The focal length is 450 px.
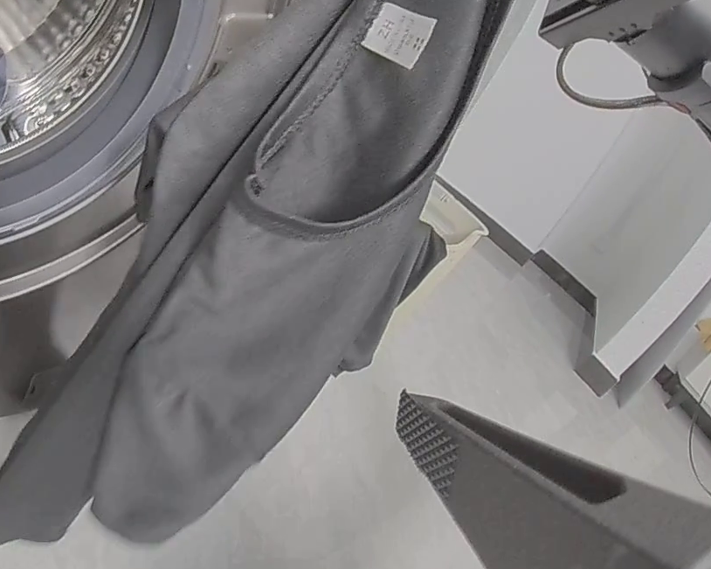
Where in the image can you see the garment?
(264,239)

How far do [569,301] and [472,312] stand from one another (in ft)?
4.19

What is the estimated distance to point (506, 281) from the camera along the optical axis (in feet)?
7.13

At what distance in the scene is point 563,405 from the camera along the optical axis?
4.980 feet

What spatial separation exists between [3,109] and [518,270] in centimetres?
240.6

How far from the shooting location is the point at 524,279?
239.3 cm

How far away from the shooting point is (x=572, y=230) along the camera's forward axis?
2.58 m

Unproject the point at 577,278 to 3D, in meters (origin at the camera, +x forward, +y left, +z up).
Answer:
(2.658, -1.263, -0.006)

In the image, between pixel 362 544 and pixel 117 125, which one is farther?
pixel 362 544

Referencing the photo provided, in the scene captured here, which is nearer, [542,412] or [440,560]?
[440,560]

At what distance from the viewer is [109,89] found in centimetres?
29.1

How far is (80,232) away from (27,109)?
0.28 metres

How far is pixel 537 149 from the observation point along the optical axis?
7.763 feet

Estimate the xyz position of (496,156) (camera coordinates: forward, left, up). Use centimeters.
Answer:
(245.9, -77.7, 64.0)

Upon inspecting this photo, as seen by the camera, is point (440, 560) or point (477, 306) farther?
point (477, 306)

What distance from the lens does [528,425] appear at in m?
1.26

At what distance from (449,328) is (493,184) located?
1.35 metres

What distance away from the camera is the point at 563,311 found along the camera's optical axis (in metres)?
2.38
